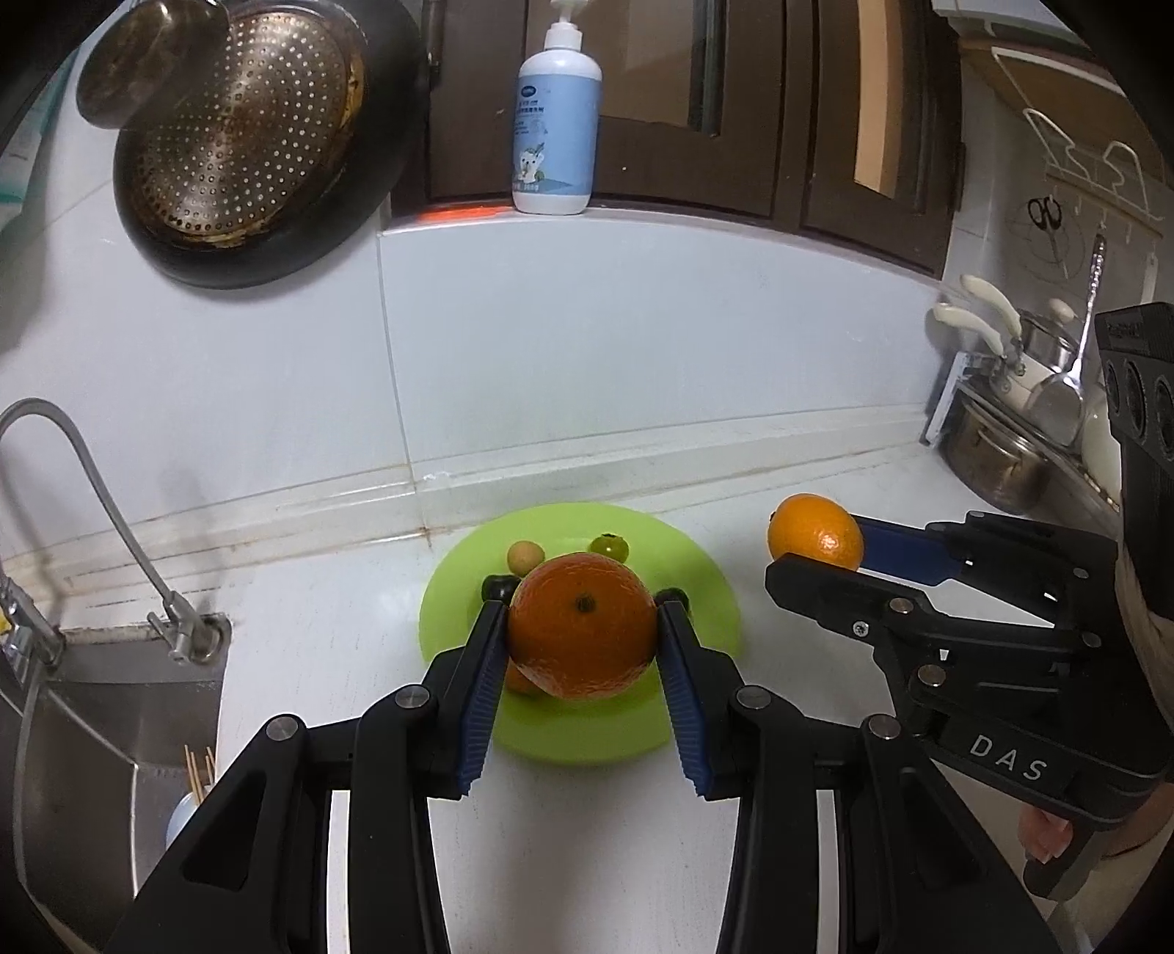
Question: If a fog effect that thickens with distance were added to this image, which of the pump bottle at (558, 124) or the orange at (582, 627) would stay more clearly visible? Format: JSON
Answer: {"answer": "the orange"}

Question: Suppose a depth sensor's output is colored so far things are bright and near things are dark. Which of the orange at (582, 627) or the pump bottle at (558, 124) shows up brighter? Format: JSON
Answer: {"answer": "the pump bottle"}

